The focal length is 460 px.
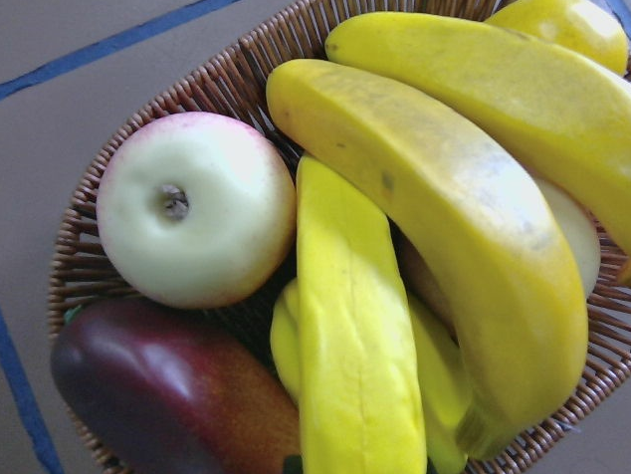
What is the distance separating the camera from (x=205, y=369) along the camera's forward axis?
0.564 ft

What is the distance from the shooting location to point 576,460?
9.99 inches

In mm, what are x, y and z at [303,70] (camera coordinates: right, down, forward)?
(-5, -66, 182)

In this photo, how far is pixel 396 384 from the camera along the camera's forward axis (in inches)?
5.08

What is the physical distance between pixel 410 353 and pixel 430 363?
2.9cm

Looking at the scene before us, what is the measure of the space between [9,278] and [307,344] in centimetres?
21.0

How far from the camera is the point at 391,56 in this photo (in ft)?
0.639

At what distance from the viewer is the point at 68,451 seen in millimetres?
247

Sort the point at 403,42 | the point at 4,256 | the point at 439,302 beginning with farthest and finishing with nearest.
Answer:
the point at 4,256 > the point at 403,42 > the point at 439,302

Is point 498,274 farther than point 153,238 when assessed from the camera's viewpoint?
No

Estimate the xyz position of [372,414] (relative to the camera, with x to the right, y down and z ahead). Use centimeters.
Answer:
(1.6, 4.8, 12.6)

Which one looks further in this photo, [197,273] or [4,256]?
[4,256]

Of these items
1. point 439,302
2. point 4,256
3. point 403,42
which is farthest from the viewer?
point 4,256

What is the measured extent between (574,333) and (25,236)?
0.276m

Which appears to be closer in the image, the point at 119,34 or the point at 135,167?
the point at 135,167

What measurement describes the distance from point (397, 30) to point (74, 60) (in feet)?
0.654

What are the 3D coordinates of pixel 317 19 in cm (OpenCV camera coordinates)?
(0.1, -10.9, 23.0)

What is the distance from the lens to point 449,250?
14.7cm

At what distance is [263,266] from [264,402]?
0.052 meters

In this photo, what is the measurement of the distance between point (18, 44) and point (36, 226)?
0.115 meters

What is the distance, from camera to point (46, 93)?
275 mm

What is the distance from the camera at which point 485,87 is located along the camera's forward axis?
0.174 metres

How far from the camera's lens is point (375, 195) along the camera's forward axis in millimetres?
160
